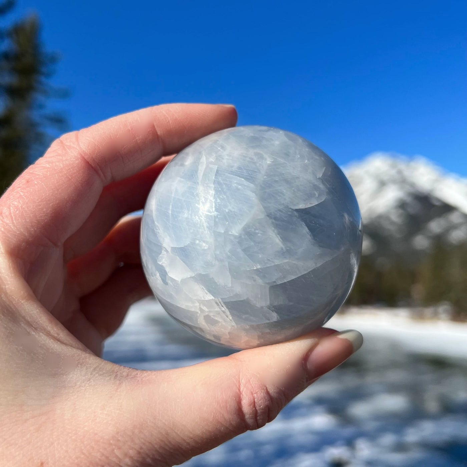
The camera sees the blue calcite sphere at (251,236) at a depth of 167 mm.
The blue calcite sphere at (251,236) is roughly 63 mm across.
